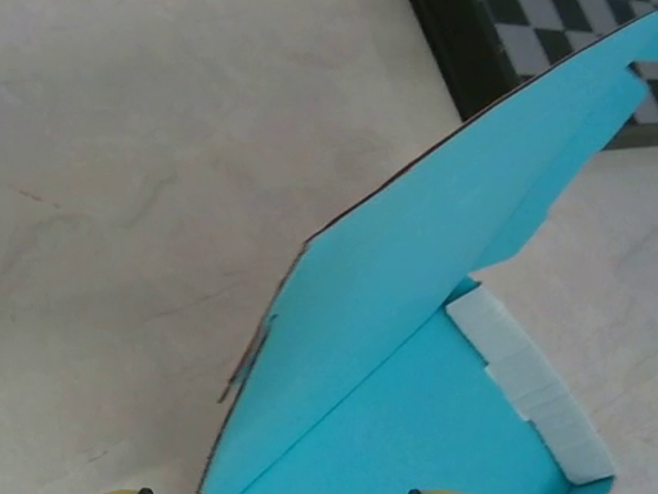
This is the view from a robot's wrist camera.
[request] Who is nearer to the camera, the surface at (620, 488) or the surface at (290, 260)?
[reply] surface at (290, 260)
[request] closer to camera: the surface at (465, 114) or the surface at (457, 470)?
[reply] surface at (457, 470)
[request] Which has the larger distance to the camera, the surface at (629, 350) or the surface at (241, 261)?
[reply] surface at (629, 350)
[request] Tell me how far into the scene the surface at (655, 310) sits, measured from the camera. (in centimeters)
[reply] 46.4
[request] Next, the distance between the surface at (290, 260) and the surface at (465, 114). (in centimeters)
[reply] 19.0
